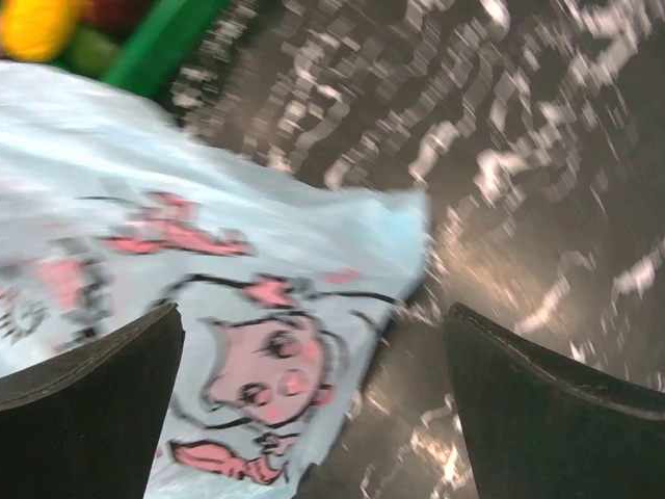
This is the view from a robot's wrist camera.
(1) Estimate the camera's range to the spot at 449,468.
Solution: 34.9cm
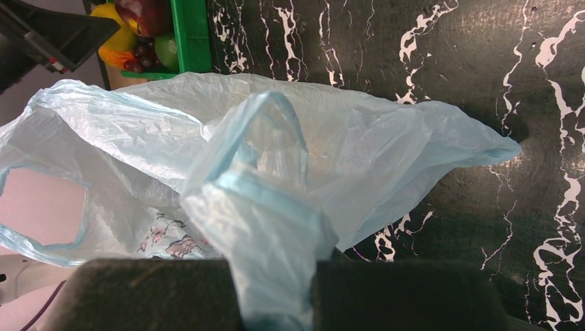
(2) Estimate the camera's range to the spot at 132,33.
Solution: 49.6cm
